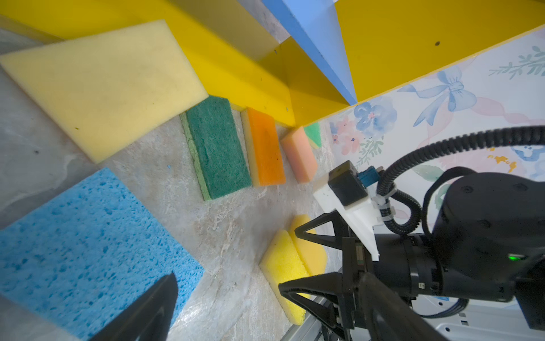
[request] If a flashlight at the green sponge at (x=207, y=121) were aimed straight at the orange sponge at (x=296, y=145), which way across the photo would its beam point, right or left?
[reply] right
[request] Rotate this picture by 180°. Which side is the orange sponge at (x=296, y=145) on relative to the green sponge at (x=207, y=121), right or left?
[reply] left
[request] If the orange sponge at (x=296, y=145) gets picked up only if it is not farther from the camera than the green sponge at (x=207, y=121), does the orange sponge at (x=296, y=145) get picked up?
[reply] no
